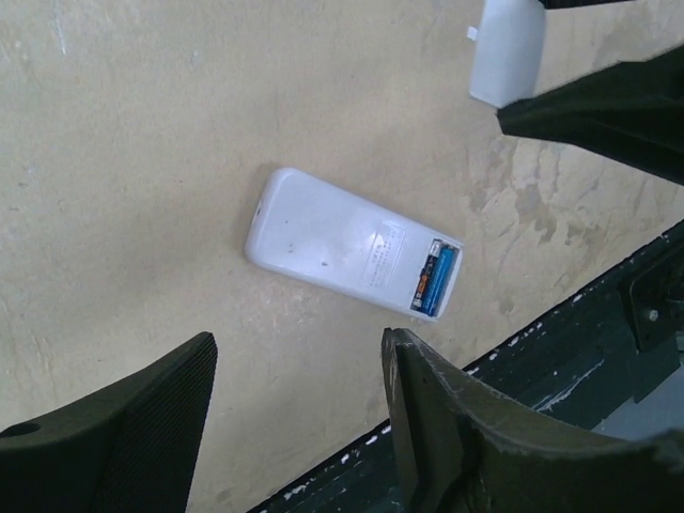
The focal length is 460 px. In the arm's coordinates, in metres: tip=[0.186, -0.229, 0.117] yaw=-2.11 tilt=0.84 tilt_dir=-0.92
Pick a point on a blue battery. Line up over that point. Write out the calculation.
Blue battery: at (447, 255)
Spot straight below the gripper: (235, 291)
Error right in the picture ≈ 0.128 m
Error up in the picture ≈ 0.018 m
Picture right, in the arm's axes = (cos(yaw), sin(yaw)) = (cos(-2.11), sin(-2.11)) = (-0.513, -0.858)
Picture up, in the arm's axes = (-sin(yaw), cos(yaw)) = (0.858, -0.513)
Move = error right · picture right + error up · picture up = 0.128 · (-0.513, -0.858) + 0.018 · (0.858, -0.513) = (-0.050, -0.119) m
New position = tip + move = (0.186, -0.229) + (-0.050, -0.119) = (0.136, -0.348) m
Length of the move = √((-0.050)² + (-0.119)²) = 0.129 m
Lined up to begin with (within 0.02 m)? 0.129 ≥ 0.02, so no
